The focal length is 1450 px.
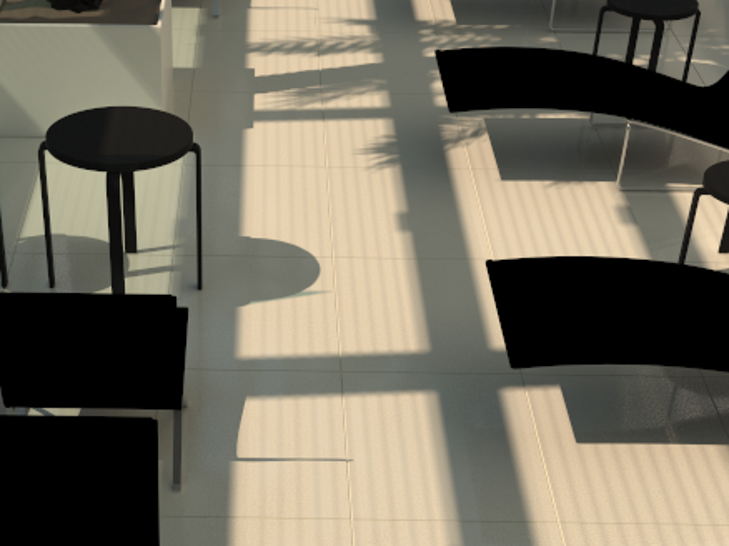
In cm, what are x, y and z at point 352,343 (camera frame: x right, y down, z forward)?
(-6, 33, 696)

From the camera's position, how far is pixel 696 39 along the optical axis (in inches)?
430

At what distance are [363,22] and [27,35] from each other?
2.98 m

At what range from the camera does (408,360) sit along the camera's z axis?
22.5 ft

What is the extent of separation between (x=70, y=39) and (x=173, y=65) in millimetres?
1432

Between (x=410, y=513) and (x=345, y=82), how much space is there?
4674mm

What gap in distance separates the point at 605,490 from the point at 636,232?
8.03 feet

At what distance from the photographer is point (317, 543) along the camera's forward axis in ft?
18.3

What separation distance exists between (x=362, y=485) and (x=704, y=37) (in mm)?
6005

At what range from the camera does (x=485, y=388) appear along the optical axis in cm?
666

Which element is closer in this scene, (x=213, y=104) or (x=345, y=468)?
(x=345, y=468)

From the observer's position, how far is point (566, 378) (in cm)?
678

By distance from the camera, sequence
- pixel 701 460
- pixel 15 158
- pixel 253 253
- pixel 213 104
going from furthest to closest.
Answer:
pixel 213 104 → pixel 15 158 → pixel 253 253 → pixel 701 460

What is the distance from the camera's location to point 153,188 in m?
8.38

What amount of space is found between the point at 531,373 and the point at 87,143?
89.7 inches

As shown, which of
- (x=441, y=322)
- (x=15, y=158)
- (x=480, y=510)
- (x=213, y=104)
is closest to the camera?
(x=480, y=510)

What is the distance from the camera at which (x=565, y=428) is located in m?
6.40

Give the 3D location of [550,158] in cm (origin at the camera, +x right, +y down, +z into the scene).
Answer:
(106, -62, 898)

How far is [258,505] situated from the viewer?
577cm

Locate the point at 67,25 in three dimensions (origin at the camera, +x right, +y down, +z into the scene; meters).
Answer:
(-1.68, -1.36, 8.68)

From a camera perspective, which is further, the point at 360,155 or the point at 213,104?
the point at 213,104

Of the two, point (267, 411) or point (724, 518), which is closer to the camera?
point (724, 518)

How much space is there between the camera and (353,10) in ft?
36.7
